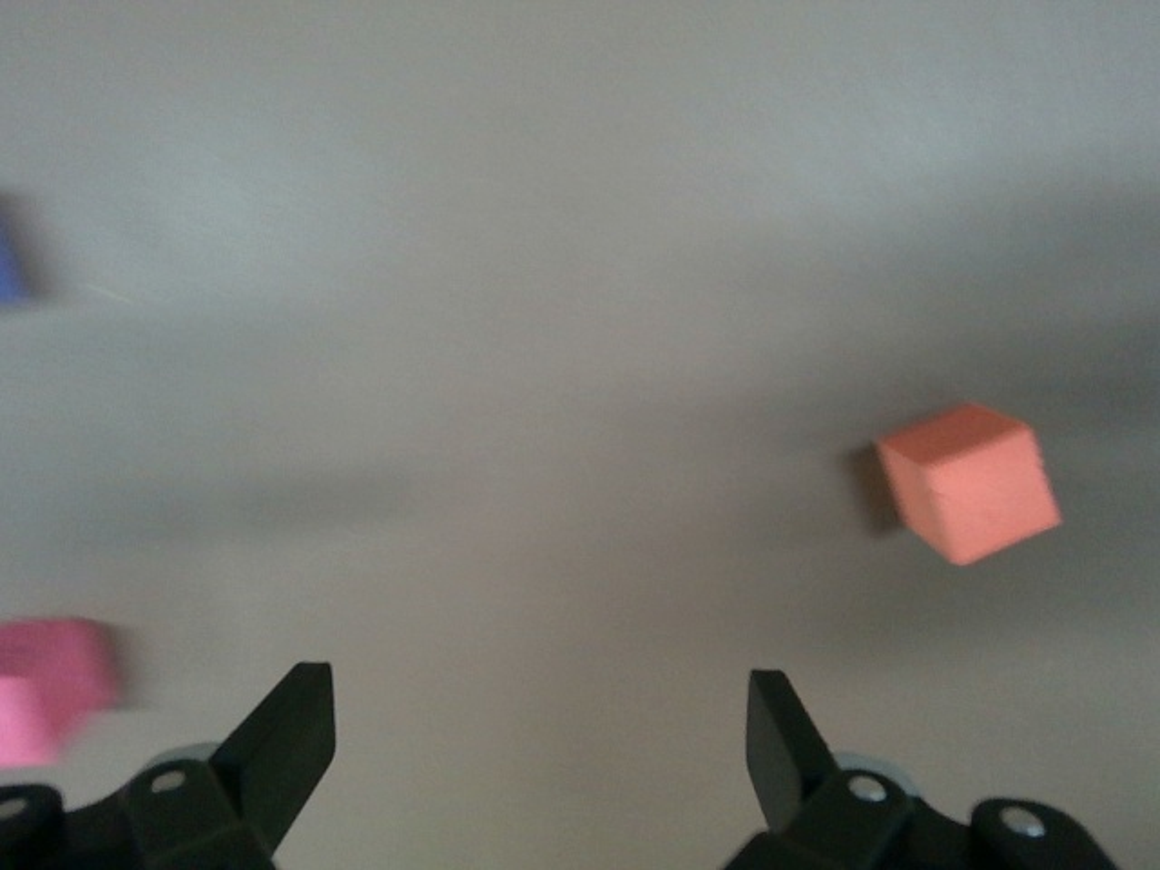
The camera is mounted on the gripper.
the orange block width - 81 mm.
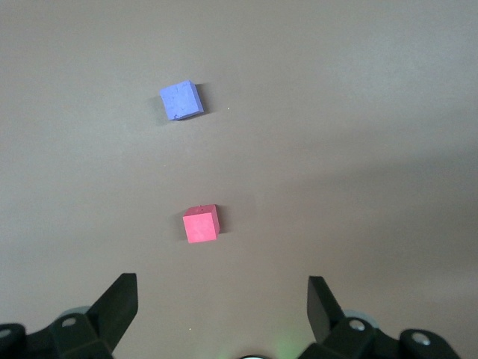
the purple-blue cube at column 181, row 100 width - 67 mm.
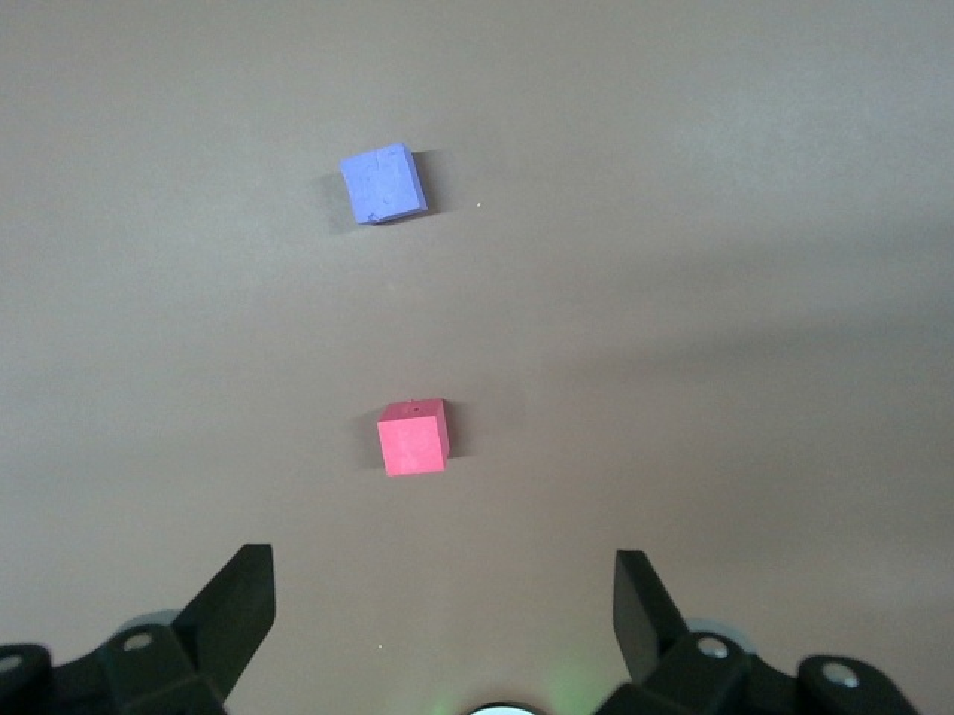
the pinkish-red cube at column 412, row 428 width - 66 mm.
